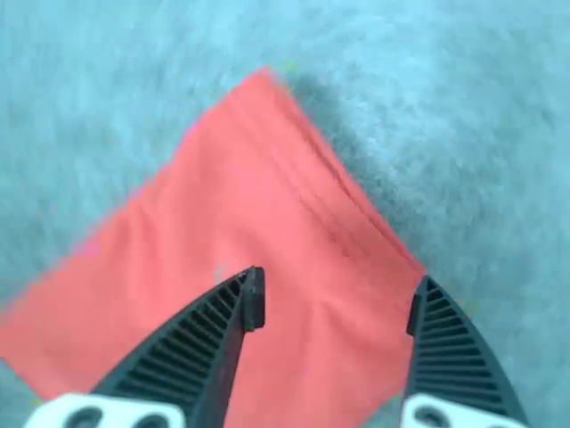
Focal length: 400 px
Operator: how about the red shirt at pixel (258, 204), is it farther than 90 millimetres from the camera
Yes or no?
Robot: yes
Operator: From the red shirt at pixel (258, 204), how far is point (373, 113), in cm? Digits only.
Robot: 7.3
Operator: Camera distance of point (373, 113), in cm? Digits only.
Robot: 20.1
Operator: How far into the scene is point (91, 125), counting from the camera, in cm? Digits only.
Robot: 19.2
